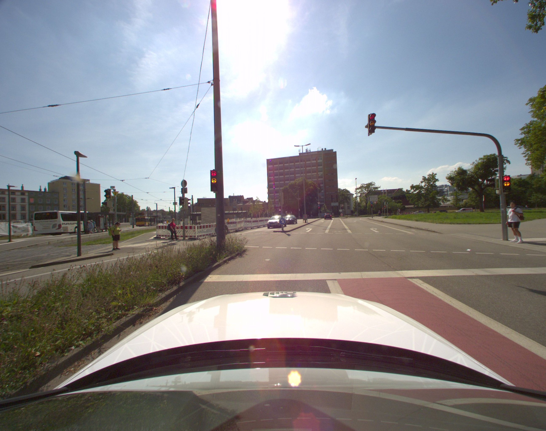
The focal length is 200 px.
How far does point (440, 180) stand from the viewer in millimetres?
75199

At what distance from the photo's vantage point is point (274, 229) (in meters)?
21.6

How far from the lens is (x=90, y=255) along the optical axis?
9.33 m

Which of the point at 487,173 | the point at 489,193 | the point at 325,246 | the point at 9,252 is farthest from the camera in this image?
the point at 489,193

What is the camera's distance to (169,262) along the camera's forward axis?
4.54 meters

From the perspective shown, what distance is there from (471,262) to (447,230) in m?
11.2

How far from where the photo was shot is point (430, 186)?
257 ft

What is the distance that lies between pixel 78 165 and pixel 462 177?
5527 cm

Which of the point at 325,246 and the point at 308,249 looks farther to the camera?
the point at 325,246

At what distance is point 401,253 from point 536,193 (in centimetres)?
9046

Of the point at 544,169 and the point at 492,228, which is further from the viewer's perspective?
the point at 544,169

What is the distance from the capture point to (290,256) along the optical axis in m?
7.47

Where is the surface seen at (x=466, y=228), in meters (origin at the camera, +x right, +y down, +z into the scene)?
(14.23, 1.04, 15.29)

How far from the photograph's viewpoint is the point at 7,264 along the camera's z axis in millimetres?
8477

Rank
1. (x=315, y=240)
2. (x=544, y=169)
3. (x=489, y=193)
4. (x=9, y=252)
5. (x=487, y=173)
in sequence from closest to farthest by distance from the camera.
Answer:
(x=315, y=240) < (x=9, y=252) < (x=544, y=169) < (x=487, y=173) < (x=489, y=193)

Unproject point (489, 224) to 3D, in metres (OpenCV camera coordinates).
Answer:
(17.81, 0.84, 17.14)

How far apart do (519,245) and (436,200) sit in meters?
82.3

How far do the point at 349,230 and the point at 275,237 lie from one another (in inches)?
302

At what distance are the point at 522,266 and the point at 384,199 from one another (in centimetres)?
7282

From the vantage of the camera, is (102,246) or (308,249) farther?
(102,246)

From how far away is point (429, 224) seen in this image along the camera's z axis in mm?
20191

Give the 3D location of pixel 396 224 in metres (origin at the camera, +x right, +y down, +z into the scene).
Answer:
(14.50, 1.16, 24.69)

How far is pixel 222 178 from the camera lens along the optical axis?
8.16m
